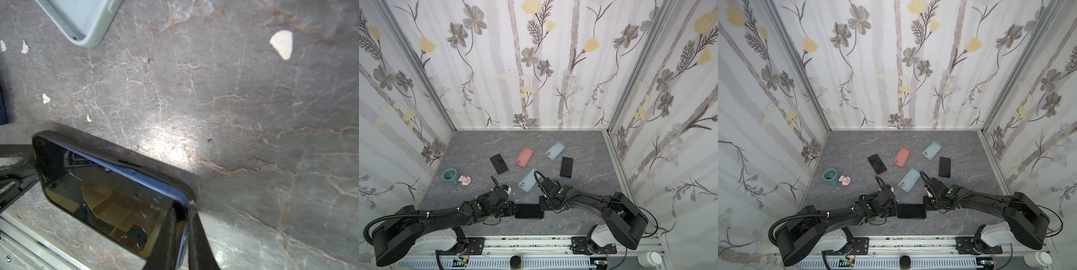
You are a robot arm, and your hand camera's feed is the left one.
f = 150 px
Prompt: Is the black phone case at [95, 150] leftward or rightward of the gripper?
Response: Left

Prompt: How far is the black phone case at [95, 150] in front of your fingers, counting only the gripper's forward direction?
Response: 1.7 inches

